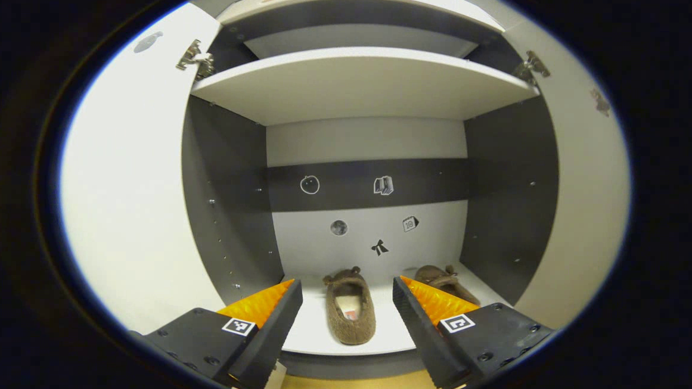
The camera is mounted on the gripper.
Camera-to-shoe cabinet at [363, 129] range? Roughly is fine.
Answer: It's about 16in away.
Camera-to-white bottom shelf at [393, 330] range? Roughly is fine.
Answer: It's about 10in away.
Camera-to-point at [250, 210] range? Roughly is fine.
Answer: It's about 13in away.
Camera-to-point at [455, 203] range? Roughly is fine.
Answer: It's about 17in away.
Camera-to-point at [294, 143] range? Roughly is fine.
Answer: It's about 16in away.
